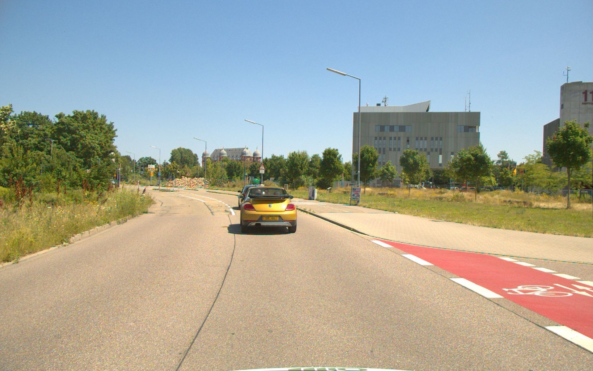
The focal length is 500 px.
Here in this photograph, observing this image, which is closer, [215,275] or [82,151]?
[215,275]

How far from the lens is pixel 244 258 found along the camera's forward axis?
1078 centimetres

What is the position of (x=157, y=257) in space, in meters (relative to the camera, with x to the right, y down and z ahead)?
(-3.09, 1.54, 10.73)

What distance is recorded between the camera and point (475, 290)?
7.53m

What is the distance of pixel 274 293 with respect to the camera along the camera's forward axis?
727 centimetres

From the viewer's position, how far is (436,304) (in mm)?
6646

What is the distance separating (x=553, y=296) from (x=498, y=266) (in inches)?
105

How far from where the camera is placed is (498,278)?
852 centimetres

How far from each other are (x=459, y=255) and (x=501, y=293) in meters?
4.12

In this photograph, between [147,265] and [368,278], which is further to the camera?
[147,265]

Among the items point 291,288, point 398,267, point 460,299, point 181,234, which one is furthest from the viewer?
point 181,234

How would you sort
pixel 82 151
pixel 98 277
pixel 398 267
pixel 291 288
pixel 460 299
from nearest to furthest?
1. pixel 460 299
2. pixel 291 288
3. pixel 98 277
4. pixel 398 267
5. pixel 82 151

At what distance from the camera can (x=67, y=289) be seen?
7452 millimetres

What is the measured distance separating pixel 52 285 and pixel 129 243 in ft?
18.2

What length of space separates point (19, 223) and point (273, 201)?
6879mm

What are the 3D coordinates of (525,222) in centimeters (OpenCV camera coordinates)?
(906, 155, 2019)

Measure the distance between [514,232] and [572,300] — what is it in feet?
30.8

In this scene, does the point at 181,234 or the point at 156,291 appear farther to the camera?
the point at 181,234

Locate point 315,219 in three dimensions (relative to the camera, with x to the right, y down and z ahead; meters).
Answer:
(0.61, 1.56, 22.36)

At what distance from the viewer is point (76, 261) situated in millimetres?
9953

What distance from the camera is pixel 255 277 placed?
8446mm

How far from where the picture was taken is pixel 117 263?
987 cm

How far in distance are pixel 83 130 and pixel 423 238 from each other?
59.5m
